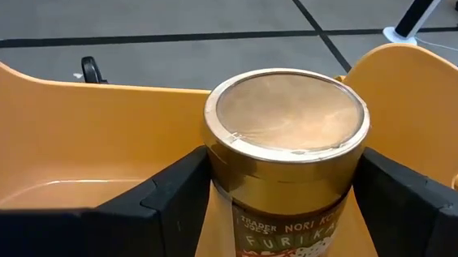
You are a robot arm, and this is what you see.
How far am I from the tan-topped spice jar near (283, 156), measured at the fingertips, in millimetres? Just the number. 32
